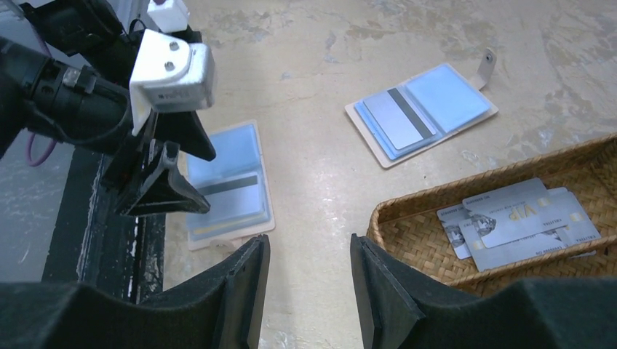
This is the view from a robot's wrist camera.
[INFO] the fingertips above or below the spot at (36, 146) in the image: below
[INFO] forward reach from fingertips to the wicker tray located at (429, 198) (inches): 4.8
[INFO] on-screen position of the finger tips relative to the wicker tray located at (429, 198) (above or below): below
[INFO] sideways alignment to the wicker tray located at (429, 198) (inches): 4.5 to the right
